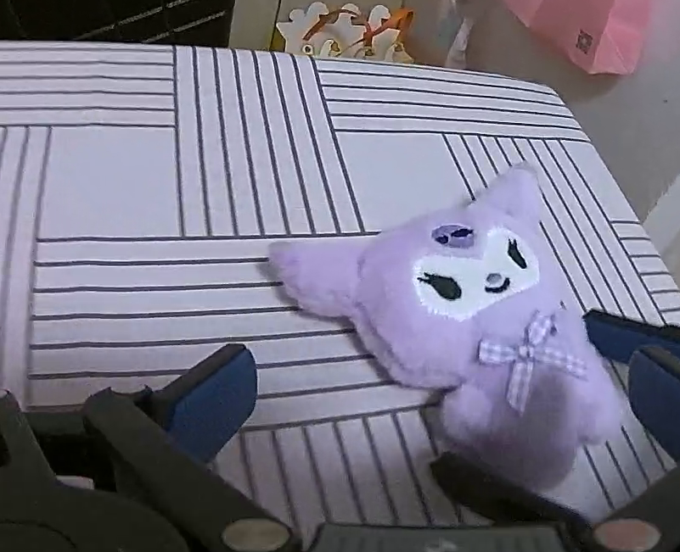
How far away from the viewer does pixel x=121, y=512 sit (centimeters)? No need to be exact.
6
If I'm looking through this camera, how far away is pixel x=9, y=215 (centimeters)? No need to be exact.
21
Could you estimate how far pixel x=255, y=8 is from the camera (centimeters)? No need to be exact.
103
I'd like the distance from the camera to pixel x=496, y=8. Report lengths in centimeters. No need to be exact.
95
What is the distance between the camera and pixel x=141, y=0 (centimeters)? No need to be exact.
71
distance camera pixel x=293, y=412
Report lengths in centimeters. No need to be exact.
19
